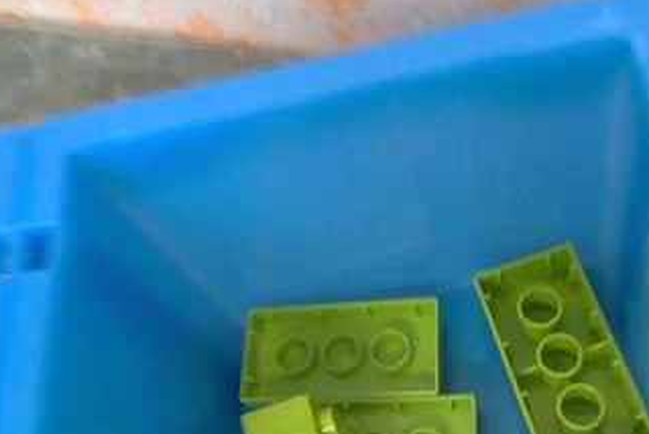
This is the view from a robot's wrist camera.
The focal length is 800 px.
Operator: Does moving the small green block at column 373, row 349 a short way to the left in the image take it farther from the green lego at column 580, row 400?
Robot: yes
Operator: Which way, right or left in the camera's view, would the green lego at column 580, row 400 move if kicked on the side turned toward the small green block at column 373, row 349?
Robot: right
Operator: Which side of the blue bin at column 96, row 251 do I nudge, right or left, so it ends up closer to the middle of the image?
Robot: left
